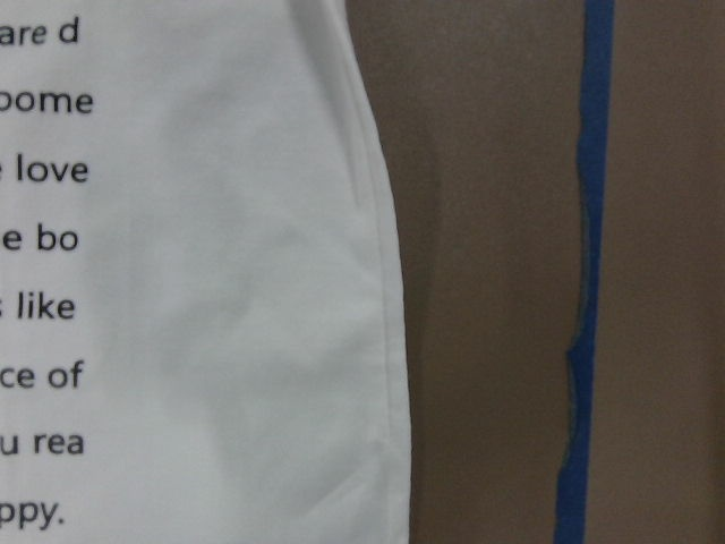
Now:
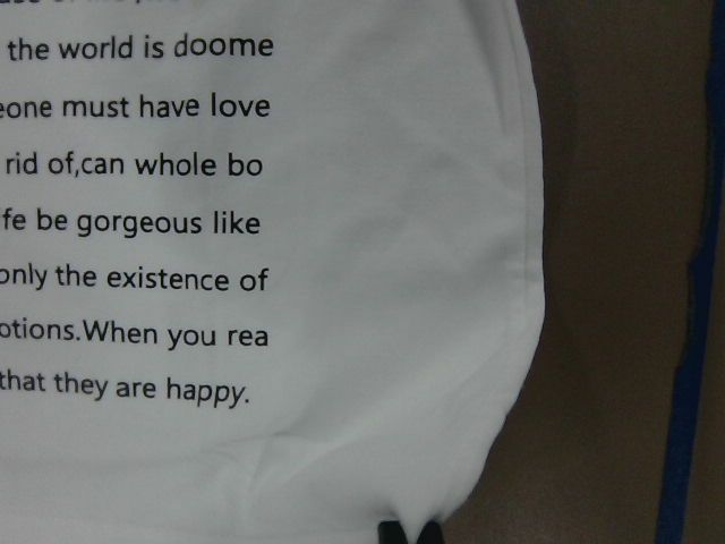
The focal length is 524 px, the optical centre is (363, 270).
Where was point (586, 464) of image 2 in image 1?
out of view
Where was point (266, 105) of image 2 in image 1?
[84, 170]
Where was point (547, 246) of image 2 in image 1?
[411, 334]
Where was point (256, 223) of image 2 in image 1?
[70, 307]
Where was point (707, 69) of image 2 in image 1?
[577, 140]
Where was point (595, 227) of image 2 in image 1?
[463, 312]
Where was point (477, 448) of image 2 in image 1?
out of view
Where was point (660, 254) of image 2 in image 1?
[536, 342]
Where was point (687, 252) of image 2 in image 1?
[564, 340]
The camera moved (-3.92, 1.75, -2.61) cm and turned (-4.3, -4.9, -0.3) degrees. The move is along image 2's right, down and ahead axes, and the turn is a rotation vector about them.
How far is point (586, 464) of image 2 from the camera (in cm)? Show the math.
In image 1: out of view, so can't triangulate
Estimated depth ≈ 20.4 cm
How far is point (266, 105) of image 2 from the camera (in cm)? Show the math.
In image 1: (84, 170)
Lens distortion: small
Without the rotation = (84, 170) rotated by (4.3, 4.9, 0.3) degrees = (136, 132)
Parallax in x = 136 - 266 = -130 px
Pixels from centre = 136 - 363 = -227 px
Depth = (focal length * move right - pixels from centre * move ahead) / parallax = (524 * (-3.92) - (-227) * (-2.61)) / (-130) = (-2054.08 - 592.47) / (-130) = -2646.55 / (-130) = 20.4 cm
